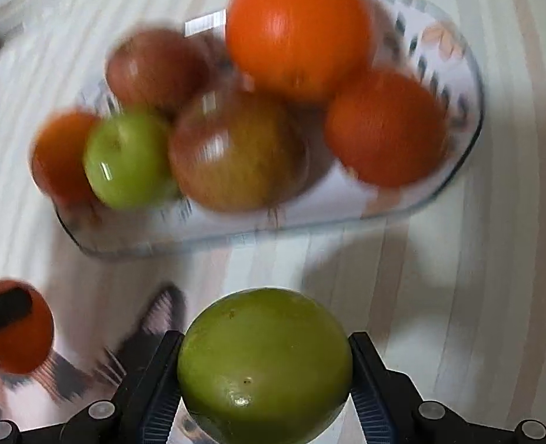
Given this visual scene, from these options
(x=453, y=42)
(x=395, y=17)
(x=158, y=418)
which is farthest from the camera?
(x=395, y=17)

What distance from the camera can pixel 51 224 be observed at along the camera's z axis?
25.6 cm

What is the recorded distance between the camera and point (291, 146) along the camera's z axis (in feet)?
0.48

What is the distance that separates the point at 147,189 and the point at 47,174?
7.5 cm

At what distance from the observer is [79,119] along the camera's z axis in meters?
0.19

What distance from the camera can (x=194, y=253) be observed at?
204 millimetres

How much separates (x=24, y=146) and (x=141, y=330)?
245 mm

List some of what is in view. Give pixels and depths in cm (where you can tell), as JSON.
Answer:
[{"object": "green apple", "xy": [264, 371], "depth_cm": 8.1}, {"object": "fruit-filled glass dish", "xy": [462, 158]}]

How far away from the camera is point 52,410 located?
21.4cm

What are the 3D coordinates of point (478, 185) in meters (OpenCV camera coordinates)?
(0.103, -0.020, 0.163)

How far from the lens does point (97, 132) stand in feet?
0.54

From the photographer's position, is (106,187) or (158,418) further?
(106,187)

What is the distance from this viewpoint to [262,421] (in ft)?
0.26

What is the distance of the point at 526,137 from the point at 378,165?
0.341 feet

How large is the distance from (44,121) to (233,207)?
26.8 cm

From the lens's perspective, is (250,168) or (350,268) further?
(350,268)

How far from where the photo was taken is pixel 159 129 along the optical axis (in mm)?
164

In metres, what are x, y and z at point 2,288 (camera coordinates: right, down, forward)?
(-0.155, 0.035, 0.164)
